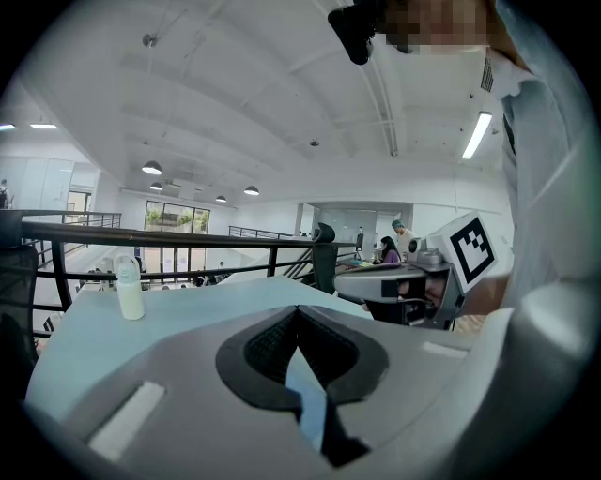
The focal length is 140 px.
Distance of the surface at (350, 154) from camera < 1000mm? no
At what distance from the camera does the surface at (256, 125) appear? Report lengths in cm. 286.2cm
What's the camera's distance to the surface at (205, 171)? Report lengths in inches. 187.3in
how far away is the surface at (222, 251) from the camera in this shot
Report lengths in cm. 616.5cm
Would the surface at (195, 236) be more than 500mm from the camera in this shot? yes
